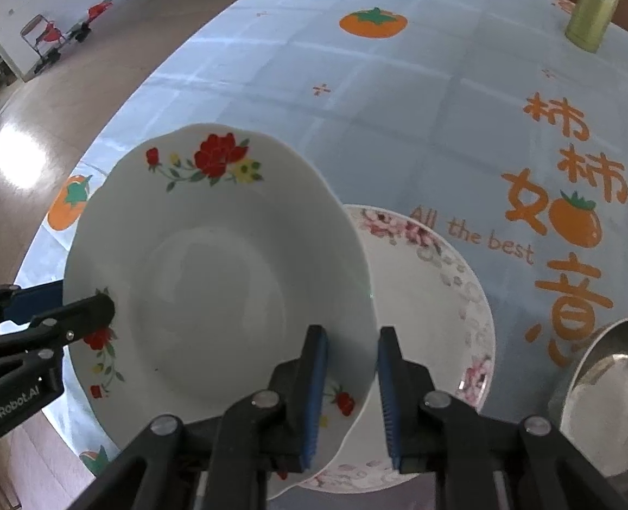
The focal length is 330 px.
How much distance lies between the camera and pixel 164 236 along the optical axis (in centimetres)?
16.5

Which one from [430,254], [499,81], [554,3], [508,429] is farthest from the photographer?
[554,3]

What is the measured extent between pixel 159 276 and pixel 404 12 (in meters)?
0.45

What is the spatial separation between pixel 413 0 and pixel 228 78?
0.30 metres

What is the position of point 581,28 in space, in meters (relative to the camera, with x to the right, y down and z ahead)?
(0.380, -0.338, 0.278)

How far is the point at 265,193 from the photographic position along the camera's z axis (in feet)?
0.45

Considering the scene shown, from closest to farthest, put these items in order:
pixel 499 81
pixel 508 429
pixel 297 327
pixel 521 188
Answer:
pixel 508 429 → pixel 297 327 → pixel 521 188 → pixel 499 81

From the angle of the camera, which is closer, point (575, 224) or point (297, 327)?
point (297, 327)

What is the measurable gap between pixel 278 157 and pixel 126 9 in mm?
4721

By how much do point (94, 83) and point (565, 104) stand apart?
3.06 meters

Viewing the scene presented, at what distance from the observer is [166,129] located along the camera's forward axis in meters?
0.34

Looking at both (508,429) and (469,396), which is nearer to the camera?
(508,429)

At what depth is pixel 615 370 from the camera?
163 millimetres

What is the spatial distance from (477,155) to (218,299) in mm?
237

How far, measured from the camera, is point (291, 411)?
0.254 feet

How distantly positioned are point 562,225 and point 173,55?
0.55 m

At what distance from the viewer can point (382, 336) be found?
10.9 centimetres

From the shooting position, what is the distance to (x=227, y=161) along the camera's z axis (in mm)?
140

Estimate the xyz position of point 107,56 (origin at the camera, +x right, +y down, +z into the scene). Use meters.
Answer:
(-1.973, -1.805, 2.236)

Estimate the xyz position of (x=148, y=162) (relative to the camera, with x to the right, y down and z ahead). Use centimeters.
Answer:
(-8.4, -4.6, 14.8)

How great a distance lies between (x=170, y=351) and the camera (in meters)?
0.16

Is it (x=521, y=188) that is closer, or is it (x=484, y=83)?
(x=521, y=188)

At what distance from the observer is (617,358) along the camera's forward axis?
137mm
